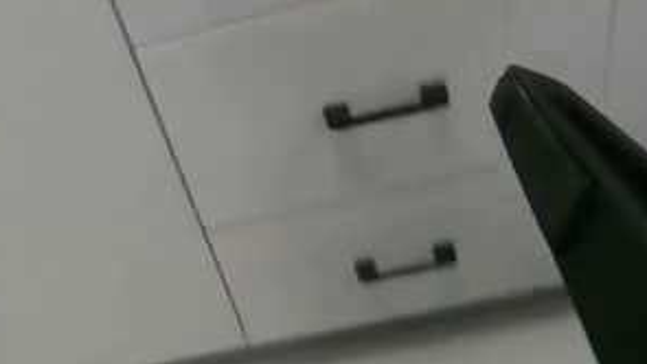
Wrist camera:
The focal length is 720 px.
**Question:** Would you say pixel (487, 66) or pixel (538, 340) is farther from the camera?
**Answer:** pixel (538, 340)

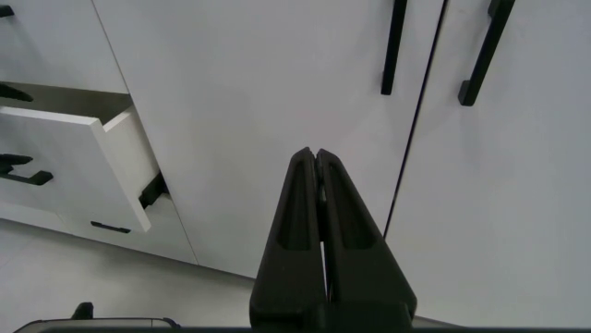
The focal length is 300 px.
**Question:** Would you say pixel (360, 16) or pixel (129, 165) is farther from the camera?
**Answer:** pixel (129, 165)

